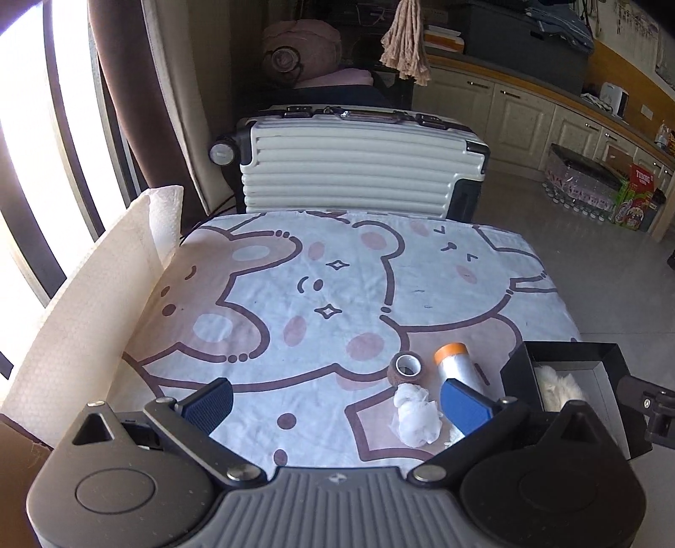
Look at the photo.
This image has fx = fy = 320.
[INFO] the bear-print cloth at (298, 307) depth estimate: 17.8 inches
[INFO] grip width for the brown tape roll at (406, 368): 1.8 inches
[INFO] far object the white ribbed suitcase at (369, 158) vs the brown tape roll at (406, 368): the white ribbed suitcase
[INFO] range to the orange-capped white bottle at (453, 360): 13.8 inches
